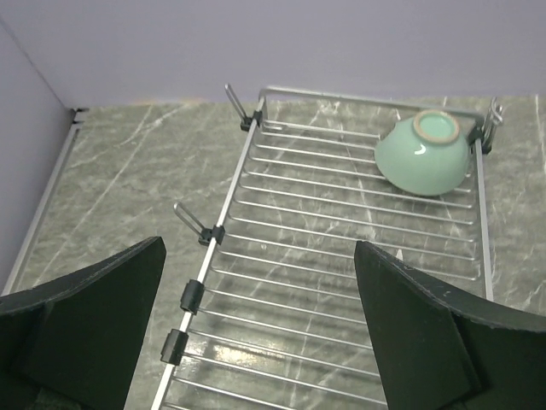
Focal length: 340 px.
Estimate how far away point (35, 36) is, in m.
0.500
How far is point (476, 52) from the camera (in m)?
0.496
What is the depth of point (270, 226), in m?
0.460
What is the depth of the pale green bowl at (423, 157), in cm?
41.9
